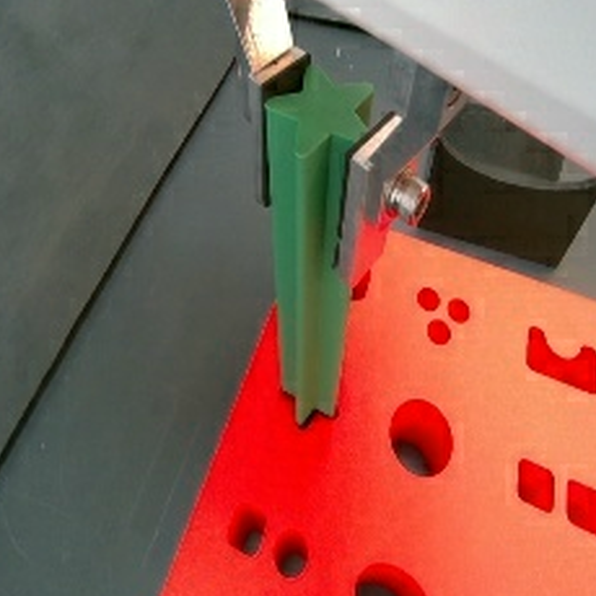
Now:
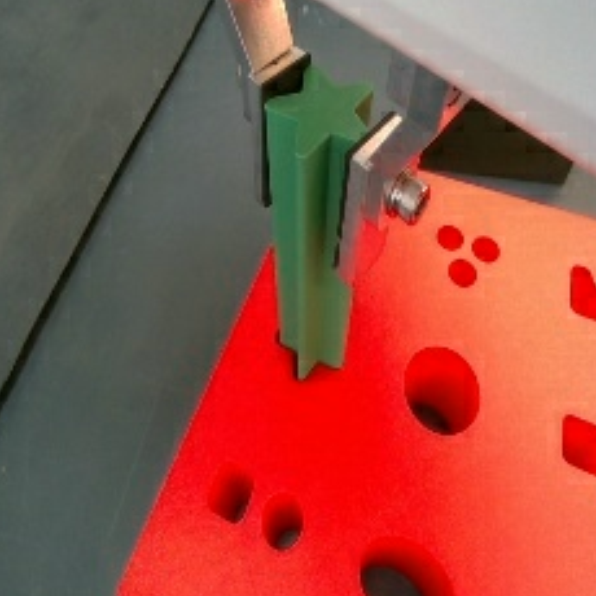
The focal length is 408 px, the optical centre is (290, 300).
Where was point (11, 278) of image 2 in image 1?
[60, 279]
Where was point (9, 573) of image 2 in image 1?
[45, 536]
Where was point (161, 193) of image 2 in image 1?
[194, 214]
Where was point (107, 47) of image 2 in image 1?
[155, 73]
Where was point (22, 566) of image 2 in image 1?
[55, 531]
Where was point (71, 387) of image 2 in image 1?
[104, 382]
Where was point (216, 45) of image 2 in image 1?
hidden
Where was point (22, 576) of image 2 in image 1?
[55, 540]
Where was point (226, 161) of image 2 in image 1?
[254, 193]
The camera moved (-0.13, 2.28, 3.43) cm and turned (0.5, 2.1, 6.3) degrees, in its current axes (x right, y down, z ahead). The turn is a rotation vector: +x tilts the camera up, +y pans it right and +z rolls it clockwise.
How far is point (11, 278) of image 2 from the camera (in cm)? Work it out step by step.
Match in image 1: (60, 279)
Lens distortion: small
With the camera's turn undone = (60, 279) rotated by (-0.5, -2.1, -6.3) degrees = (39, 309)
Disparity in y = 309 − 278 = 31 px
Pixels from centre = 309 − 300 = 9 px
Depth = (focal length × move down − pixels from centre × move ahead) / disparity = (408 × 2.28 − 9 × 3.43) / 31 = (930.24 − 30.87) / 31 = 899.37 / 31 = 29.0 cm
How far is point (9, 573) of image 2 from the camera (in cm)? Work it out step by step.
Match in image 1: (45, 536)
Lens distortion: small, but non-square pixels can throw off triangulation
Estimated depth ≈ 22.1 cm
